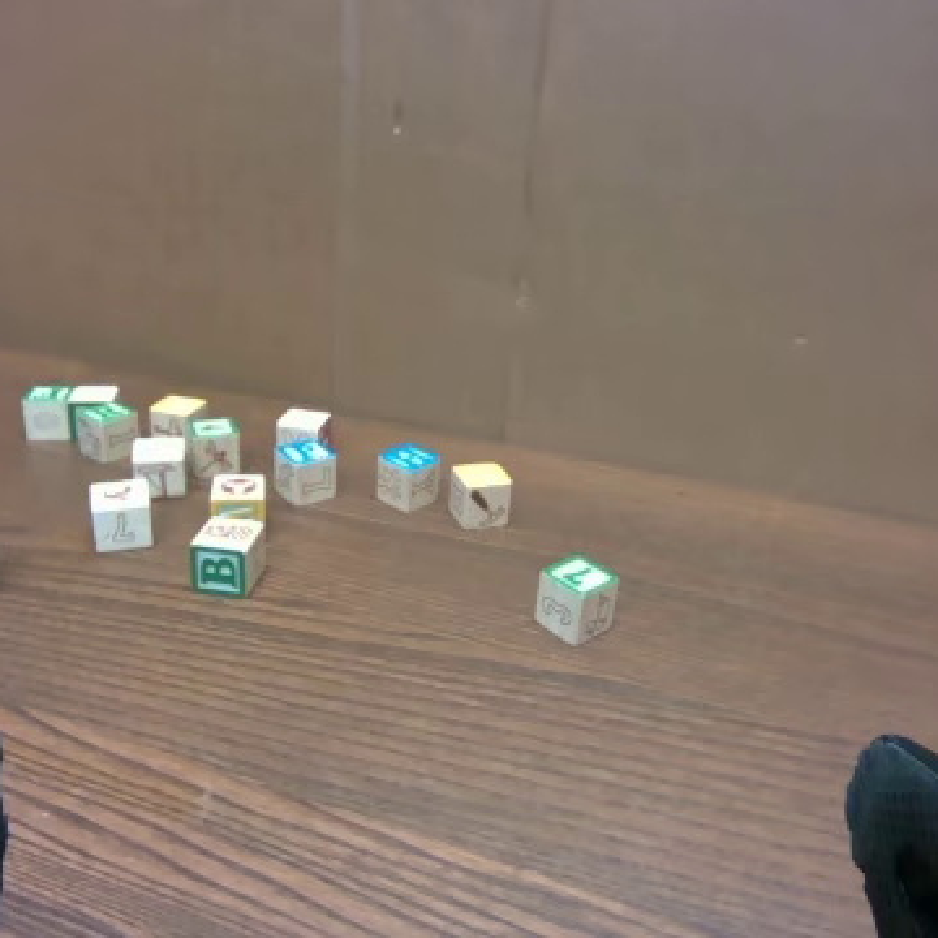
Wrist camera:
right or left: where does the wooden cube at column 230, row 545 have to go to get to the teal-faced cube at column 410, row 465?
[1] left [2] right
[2]
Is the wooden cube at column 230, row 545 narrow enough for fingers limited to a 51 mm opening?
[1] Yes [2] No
[1]
